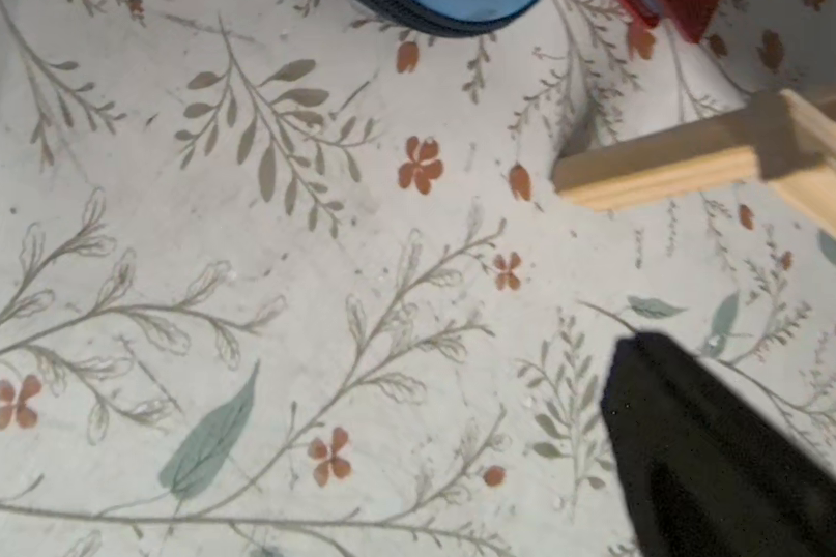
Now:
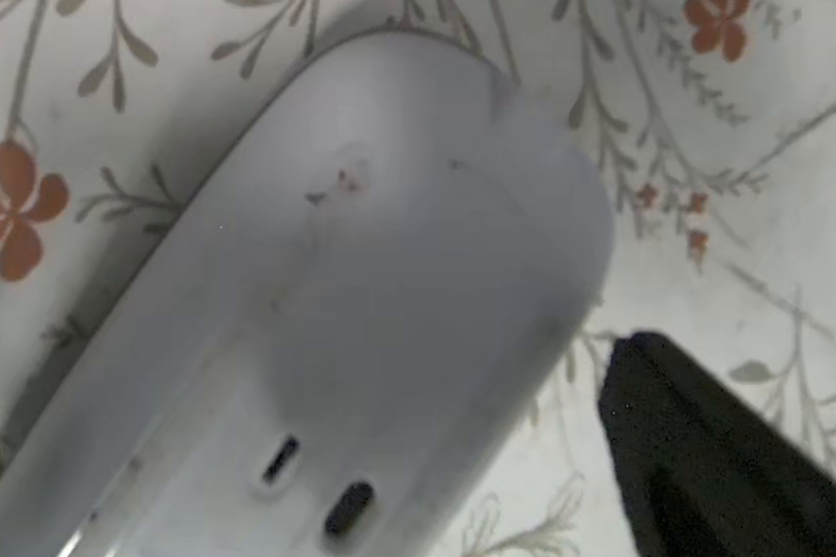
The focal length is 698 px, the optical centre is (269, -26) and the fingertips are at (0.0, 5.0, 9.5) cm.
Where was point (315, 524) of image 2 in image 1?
out of view
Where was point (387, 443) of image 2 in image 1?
out of view
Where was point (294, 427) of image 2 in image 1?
out of view
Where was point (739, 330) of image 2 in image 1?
[185, 55]
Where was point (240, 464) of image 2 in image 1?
out of view
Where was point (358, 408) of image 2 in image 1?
out of view
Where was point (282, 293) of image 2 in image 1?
out of view
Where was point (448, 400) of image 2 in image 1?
out of view
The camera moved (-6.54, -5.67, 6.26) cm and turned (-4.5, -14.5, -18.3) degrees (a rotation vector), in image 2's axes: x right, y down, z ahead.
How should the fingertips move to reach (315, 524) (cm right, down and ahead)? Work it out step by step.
In image 1: out of view, so can't triangulate
Depth: about 9.0 cm
Right of the camera: about 0.6 cm
Down from the camera: about 6.7 cm
Offset = (right, down, depth) - fingertips = (0.6, 6.7, 9.0) - (0.0, 5.0, 9.5) = (0.6, 1.7, -0.5) cm
Would closing now pinch that exact spot? maybe
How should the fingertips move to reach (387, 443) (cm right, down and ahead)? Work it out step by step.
In image 1: out of view, so can't triangulate
Depth: about 9.0 cm
Right of the camera: about 1.5 cm
Down from the camera: about 5.7 cm
Offset = (right, down, depth) - fingertips = (1.5, 5.7, 9.0) - (0.0, 5.0, 9.5) = (1.5, 0.7, -0.5) cm
Would closing now pinch that exact spot? yes
